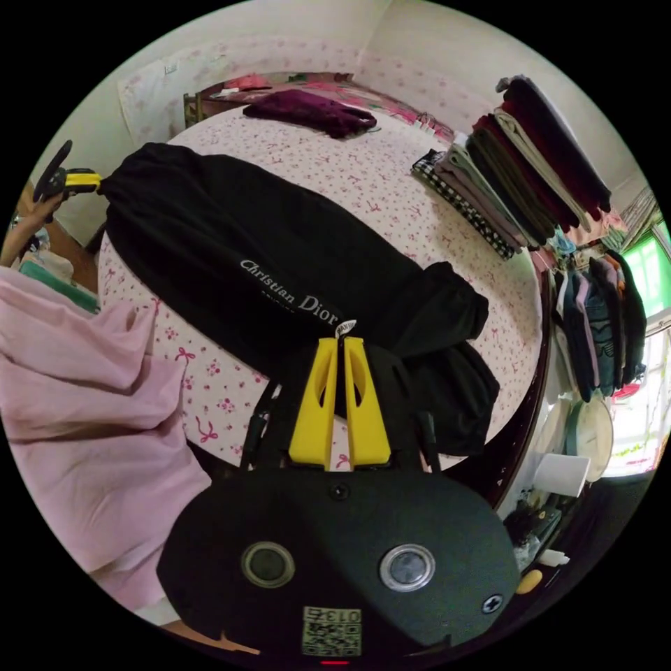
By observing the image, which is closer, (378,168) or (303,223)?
(303,223)

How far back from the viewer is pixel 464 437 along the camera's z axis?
28.2 cm

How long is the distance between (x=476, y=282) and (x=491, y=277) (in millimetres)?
90

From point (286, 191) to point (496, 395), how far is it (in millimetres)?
557

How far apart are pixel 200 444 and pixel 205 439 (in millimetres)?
13

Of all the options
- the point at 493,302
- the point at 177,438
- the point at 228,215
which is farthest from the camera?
the point at 493,302

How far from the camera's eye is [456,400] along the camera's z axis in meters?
0.29

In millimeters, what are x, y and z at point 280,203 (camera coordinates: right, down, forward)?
(-100, -243, 289)

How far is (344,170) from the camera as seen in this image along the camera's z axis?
0.36 meters

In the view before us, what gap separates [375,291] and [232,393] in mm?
254

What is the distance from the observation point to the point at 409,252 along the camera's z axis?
339 mm

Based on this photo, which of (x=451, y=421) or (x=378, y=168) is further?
(x=378, y=168)

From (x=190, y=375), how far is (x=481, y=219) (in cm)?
75.1

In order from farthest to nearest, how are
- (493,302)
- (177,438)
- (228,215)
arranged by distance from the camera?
(493,302)
(228,215)
(177,438)

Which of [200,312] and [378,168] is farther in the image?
[378,168]

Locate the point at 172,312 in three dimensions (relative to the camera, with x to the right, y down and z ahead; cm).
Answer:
(-23.9, -4.2, 22.5)

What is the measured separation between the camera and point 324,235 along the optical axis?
29.7 cm

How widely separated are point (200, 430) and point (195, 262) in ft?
0.78

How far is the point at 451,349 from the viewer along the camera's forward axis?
0.955ft

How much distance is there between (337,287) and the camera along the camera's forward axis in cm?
28.7

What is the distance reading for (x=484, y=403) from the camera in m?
0.29

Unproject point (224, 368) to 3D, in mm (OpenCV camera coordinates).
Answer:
(-146, 35, 230)

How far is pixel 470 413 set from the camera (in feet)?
0.94
